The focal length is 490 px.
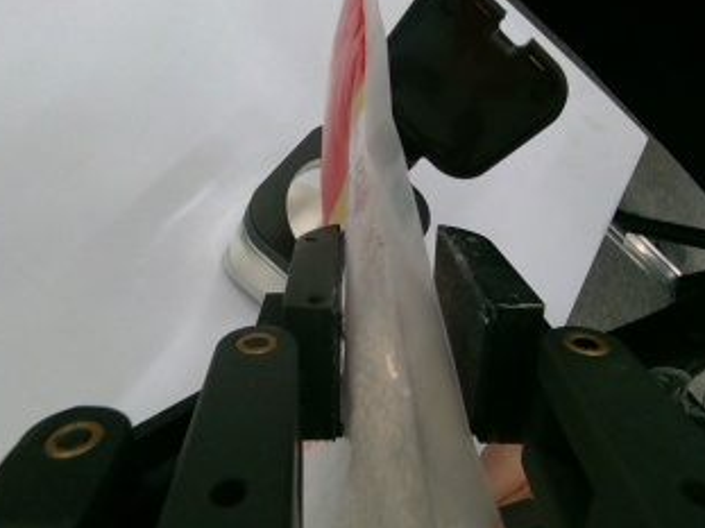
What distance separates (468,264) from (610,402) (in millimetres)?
37

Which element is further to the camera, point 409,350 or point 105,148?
point 105,148

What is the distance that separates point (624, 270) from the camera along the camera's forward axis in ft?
4.181

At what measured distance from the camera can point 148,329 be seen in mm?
255

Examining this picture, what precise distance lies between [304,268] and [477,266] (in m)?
0.032

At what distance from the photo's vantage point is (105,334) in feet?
0.810

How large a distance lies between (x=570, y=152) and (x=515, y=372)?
1.217 ft

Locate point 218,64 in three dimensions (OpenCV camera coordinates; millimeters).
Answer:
(-85, -126, 308)

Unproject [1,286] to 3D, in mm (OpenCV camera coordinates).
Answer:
(-171, 11, 233)

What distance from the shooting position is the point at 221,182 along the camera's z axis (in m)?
0.290

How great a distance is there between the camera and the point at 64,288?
24.4 cm

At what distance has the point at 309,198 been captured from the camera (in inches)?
9.05

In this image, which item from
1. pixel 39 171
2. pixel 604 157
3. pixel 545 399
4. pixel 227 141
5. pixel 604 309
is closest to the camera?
pixel 545 399

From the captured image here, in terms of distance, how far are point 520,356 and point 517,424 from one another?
13mm

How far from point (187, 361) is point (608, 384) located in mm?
230

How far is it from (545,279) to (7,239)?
13.38 inches

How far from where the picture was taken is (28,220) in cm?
24.5

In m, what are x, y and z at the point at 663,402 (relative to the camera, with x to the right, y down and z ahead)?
(0.040, 0.018, 0.064)

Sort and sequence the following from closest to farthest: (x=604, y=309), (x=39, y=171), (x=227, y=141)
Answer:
(x=39, y=171) → (x=227, y=141) → (x=604, y=309)

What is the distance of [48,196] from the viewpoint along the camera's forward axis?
25.1 centimetres

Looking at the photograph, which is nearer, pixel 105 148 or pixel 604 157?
pixel 105 148

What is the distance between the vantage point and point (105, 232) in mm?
258
